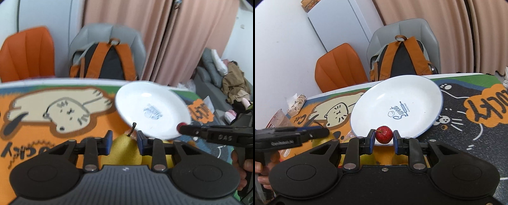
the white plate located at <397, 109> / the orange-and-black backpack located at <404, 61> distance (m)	0.376
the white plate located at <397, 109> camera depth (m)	0.281
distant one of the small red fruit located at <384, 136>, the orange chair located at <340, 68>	orange chair
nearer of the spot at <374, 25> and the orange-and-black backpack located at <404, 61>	orange-and-black backpack located at <404, 61>
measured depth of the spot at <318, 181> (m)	0.039
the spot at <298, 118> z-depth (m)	0.501
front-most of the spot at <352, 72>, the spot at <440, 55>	spot at <440, 55>
